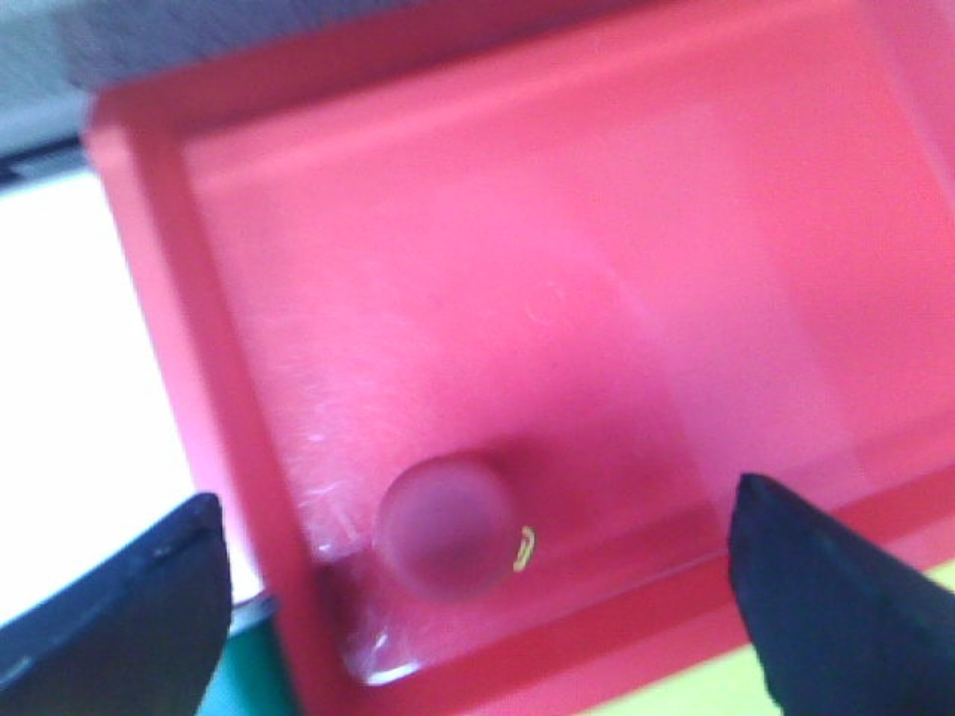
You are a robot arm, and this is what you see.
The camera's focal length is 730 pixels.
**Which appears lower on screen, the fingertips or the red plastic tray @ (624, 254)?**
In the frame, the fingertips appear lower than the red plastic tray @ (624, 254).

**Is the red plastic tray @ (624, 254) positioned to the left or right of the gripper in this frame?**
Hmm, right.

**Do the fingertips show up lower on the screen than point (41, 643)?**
No.

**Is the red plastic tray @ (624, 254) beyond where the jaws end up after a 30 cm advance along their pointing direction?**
no

